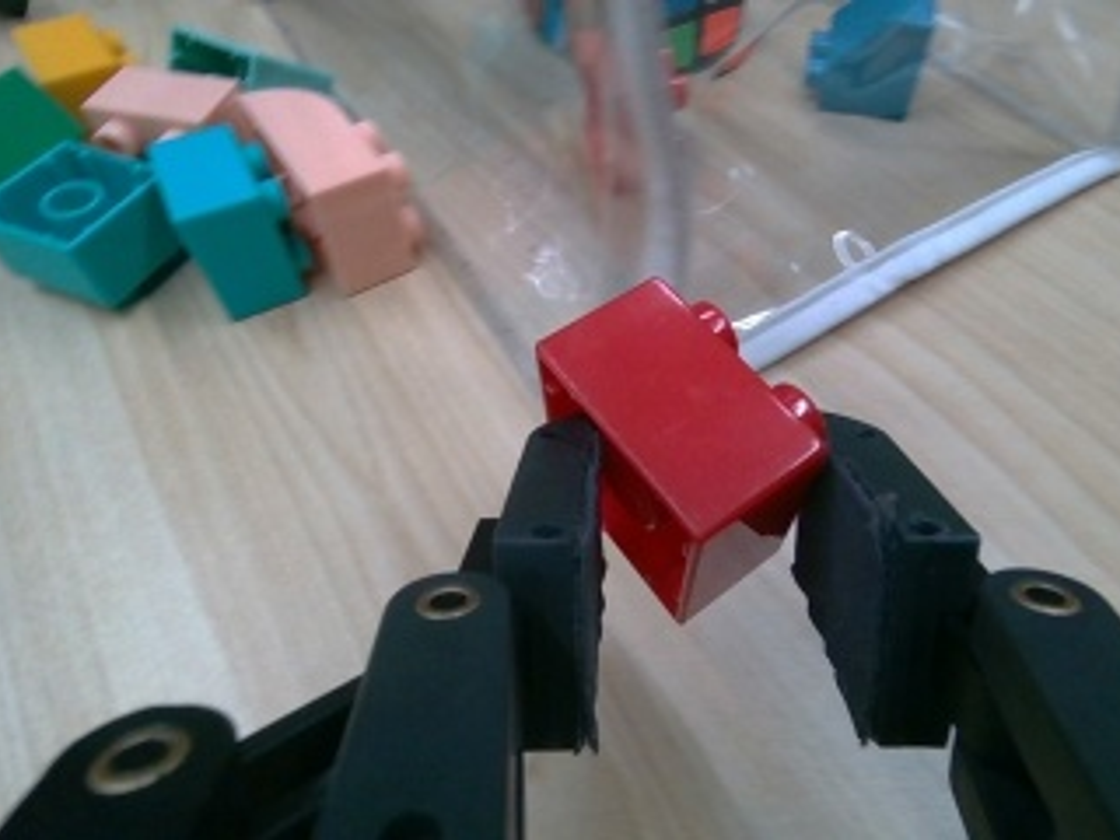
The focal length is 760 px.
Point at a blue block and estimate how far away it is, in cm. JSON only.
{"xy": [71, 218], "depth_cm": 17.8}
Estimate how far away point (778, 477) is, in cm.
8.2
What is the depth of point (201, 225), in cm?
16.7
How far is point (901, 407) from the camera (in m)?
0.18
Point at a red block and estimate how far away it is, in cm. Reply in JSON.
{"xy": [715, 439], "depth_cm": 8.4}
